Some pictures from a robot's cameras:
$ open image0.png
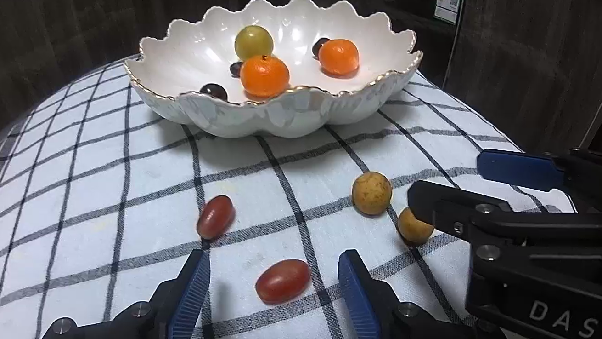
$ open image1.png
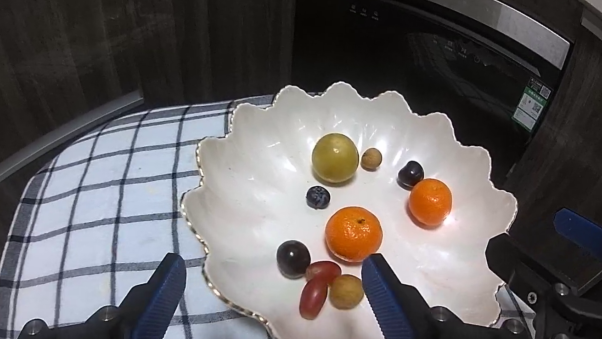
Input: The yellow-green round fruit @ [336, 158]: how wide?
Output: The width of the yellow-green round fruit @ [336, 158] is 0.048 metres.
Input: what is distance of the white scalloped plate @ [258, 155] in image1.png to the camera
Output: The white scalloped plate @ [258, 155] in image1.png lies at roughly 0.283 metres from the camera.
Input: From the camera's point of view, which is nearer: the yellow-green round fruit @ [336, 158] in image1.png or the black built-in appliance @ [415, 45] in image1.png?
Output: Of the yellow-green round fruit @ [336, 158] in image1.png and the black built-in appliance @ [415, 45] in image1.png, the shallower in depth is the yellow-green round fruit.
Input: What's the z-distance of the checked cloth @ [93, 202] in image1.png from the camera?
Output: The checked cloth @ [93, 202] in image1.png appears at a camera distance of 0.266 metres.
